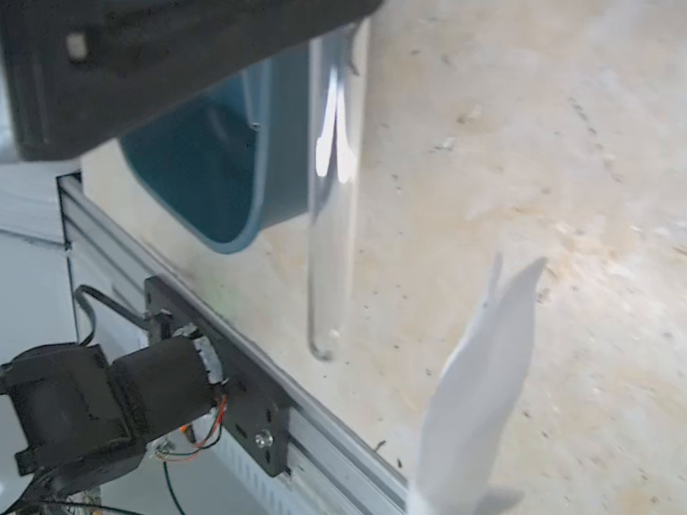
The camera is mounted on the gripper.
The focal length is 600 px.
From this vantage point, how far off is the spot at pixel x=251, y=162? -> The spot at pixel x=251, y=162 has a depth from the camera of 38.0 centimeters.
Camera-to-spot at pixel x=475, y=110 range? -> Measured from the camera, the spot at pixel x=475, y=110 is 24.9 centimeters away.
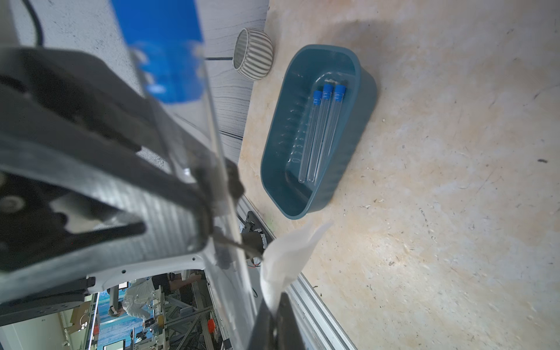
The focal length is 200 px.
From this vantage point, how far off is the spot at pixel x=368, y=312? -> The spot at pixel x=368, y=312 has a depth from the camera of 28.7 centimeters.
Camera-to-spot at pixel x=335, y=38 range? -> Measured from the camera, the spot at pixel x=335, y=38 is 32.9 centimeters away.
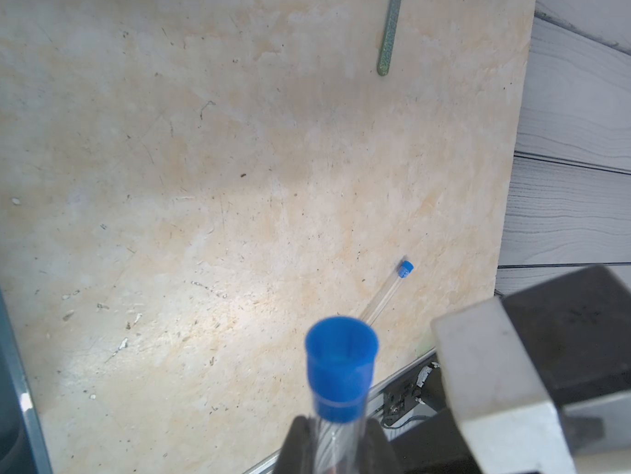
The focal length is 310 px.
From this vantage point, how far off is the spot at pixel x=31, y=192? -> The spot at pixel x=31, y=192 has a depth from the camera of 20.0 centimeters.
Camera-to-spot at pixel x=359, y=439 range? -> Measured from the camera, the spot at pixel x=359, y=439 is 7.8 centimeters away.
